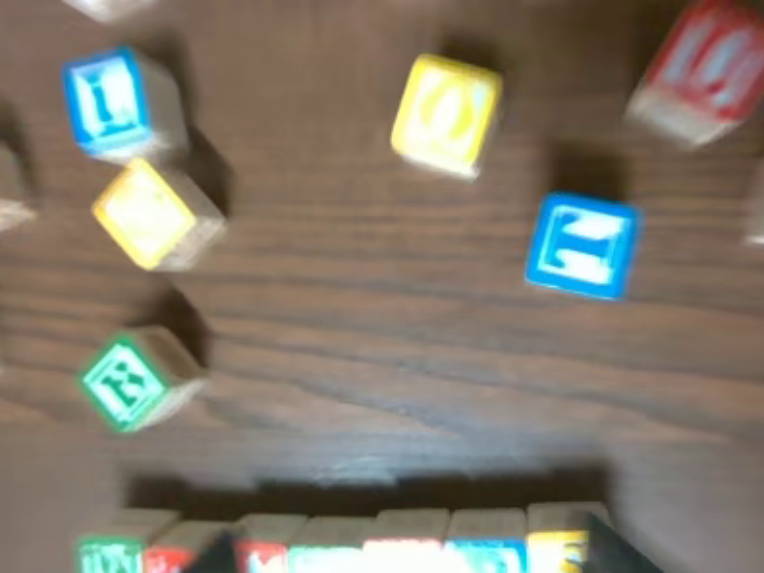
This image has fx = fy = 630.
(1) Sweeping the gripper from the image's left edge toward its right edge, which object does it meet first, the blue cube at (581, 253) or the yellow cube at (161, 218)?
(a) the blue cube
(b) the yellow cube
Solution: b
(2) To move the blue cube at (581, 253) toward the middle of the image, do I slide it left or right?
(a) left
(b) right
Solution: a
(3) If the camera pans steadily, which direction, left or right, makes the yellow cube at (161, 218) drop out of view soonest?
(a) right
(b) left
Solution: a
